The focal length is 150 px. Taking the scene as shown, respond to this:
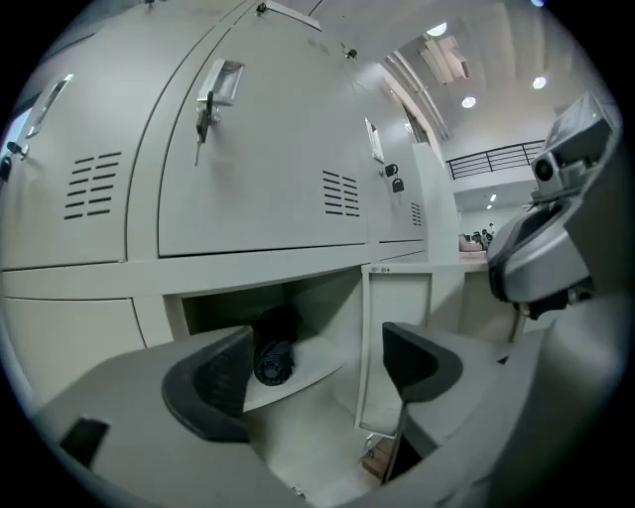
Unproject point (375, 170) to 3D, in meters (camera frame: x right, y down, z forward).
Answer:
(0.110, -0.156, 0.252)

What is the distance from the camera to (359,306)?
250mm

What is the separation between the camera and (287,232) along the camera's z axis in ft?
0.51

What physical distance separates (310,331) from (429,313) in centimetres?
31.6

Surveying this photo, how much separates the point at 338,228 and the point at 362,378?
0.28 metres

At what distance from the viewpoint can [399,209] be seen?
0.30 m

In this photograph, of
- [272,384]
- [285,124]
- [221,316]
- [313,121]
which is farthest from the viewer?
[221,316]

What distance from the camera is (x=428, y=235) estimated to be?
41.2 centimetres

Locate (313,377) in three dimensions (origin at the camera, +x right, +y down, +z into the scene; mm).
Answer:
(-8, 239, 237)

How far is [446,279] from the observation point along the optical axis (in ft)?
0.52

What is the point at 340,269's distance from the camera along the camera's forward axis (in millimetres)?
204

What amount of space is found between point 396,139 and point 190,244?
50.3 cm

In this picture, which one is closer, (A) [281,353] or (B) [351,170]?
(B) [351,170]

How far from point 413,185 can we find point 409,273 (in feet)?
1.02

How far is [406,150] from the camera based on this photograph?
0.36 meters

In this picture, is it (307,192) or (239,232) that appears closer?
(239,232)

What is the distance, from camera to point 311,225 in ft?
0.56

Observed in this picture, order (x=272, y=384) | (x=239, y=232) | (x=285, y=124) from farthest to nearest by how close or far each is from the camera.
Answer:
(x=272, y=384) → (x=285, y=124) → (x=239, y=232)

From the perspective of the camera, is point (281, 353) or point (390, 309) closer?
point (390, 309)

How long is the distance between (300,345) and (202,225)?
34.6 centimetres

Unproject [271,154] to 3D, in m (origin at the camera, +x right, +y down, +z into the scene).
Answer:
(-0.050, -0.107, 0.143)

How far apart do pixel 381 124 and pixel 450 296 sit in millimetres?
401

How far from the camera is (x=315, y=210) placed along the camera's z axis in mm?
175
